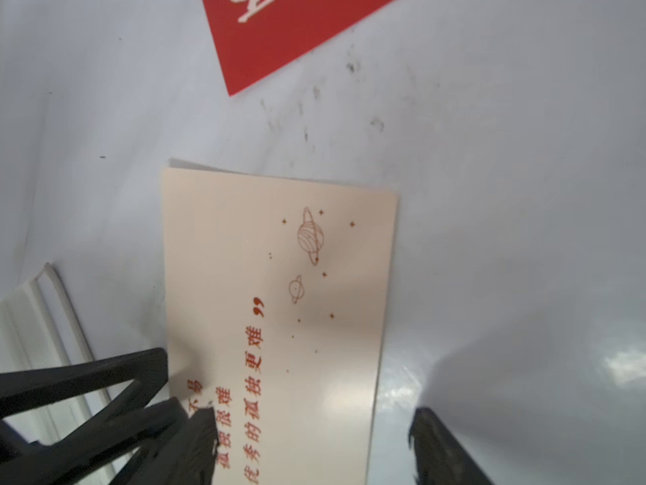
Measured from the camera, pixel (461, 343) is 9.7 cm away.
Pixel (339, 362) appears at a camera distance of 11.6 cm.
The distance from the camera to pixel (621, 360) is 8.2 cm.
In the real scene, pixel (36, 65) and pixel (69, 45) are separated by 3.1 cm, point to point.
